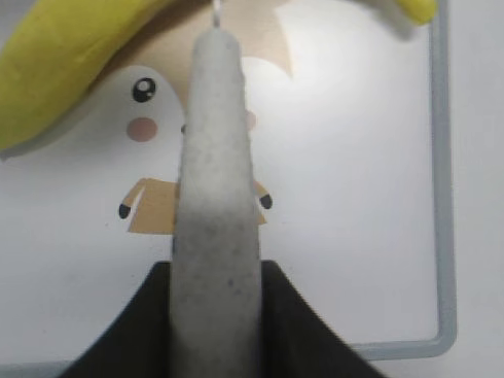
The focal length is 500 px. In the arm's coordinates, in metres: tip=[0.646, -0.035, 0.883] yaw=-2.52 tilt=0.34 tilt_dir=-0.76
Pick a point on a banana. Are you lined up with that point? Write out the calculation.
Banana: pixel (93, 8)
Going straight down, the gripper lands at: (217, 301)
Offset right in the image ≈ -0.050 m
Offset up in the image ≈ 0.089 m
Image right, in the arm's axes = (cos(yaw), sin(yaw)) = (cos(-2.52), sin(-2.52)) = (-0.813, -0.582)
Image up, in the arm's axes = (-sin(yaw), cos(yaw)) = (0.582, -0.813)
Move = offset right × image right + offset up × image up = -0.050 × (-0.813, -0.582) + 0.089 × (0.582, -0.813) = (0.092, -0.043) m
Target = tip + move = (0.646, -0.035) + (0.092, -0.043) = (0.738, -0.078) m
Length of the move = √(0.092² + (-0.043)²) = 0.102 m
Lined up (within 0.02 m)? 0.102 ≥ 0.02, so no
